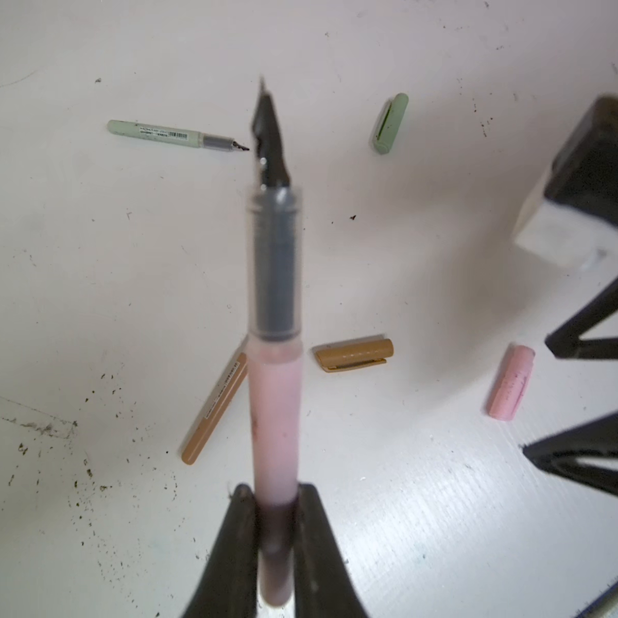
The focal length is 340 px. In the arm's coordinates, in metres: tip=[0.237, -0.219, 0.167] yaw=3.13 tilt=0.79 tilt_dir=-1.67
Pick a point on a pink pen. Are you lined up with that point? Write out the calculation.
Pink pen: pixel (274, 406)
Going straight down, the gripper lands at: (276, 502)
Error right in the image ≈ -0.002 m
Error up in the image ≈ 0.023 m
Image right, in the arm's axes = (cos(yaw), sin(yaw)) = (cos(3.13), sin(3.13)) = (-1.000, 0.012)
Image up, in the arm's axes = (-sin(yaw), cos(yaw)) = (-0.012, -1.000)
Move = error right × image right + error up × image up = -0.002 × (-1.000, 0.012) + 0.023 × (-0.012, -1.000) = (0.002, -0.023) m
Goal = tip + move = (0.237, -0.219) + (0.002, -0.023) = (0.239, -0.242) m
Length of the move = √(0.002² + (-0.023)²) = 0.023 m
Lined up (within 0.02 m)? 0.023 ≥ 0.02, so no
